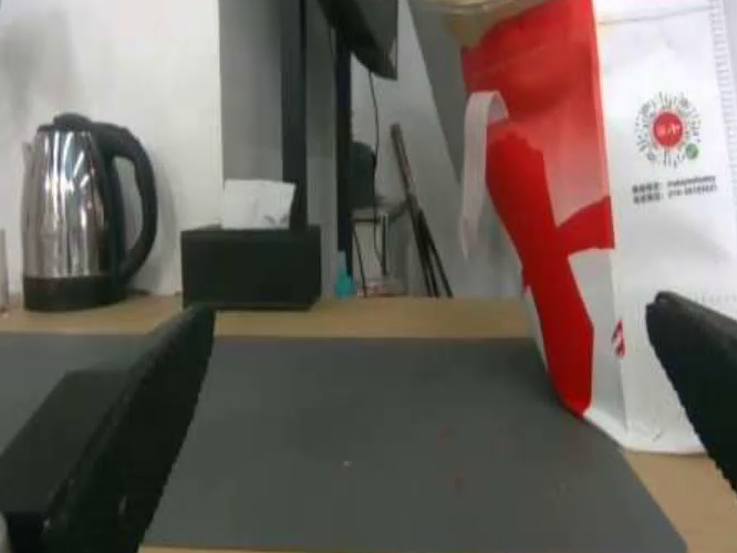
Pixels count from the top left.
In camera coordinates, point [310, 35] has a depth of 121.0 cm.
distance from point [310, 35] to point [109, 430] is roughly 120.7 cm
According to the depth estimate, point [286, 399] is 50.3 cm from the camera.
